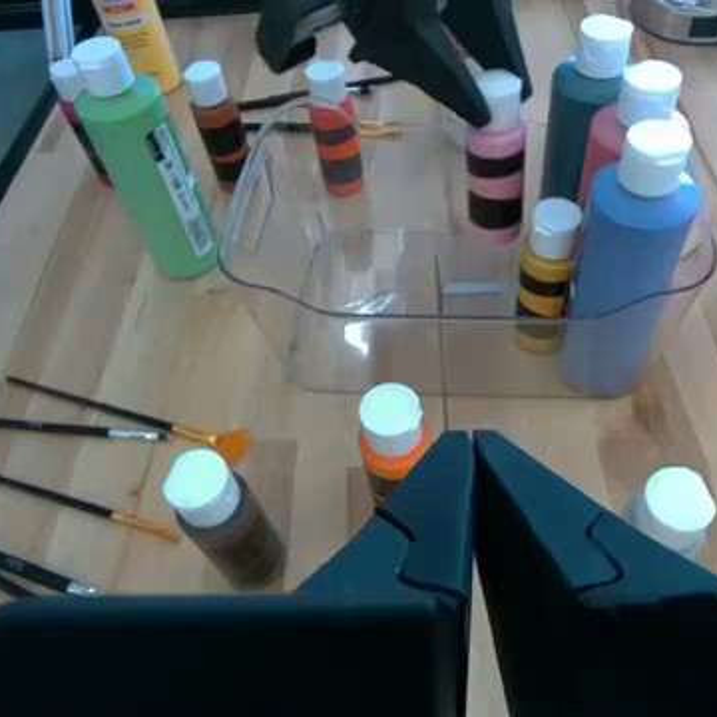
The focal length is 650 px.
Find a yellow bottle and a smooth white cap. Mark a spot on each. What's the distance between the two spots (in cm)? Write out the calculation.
Yellow bottle: at (148, 56), depth ≈ 59.8 cm
Smooth white cap: at (200, 486), depth ≈ 26.2 cm
Offset across the image ≈ 37.0 cm
Depth offset = 59.8 − 26.2 = 33.6 cm
Total distance = √(offset across the image² + depth offset²) = √(37.0² + 33.6²) = 50.0 cm
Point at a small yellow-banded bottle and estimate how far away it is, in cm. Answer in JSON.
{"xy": [546, 271], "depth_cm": 35.4}
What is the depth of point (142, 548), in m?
0.351
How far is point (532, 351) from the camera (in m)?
0.352
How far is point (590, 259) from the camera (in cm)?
31.5
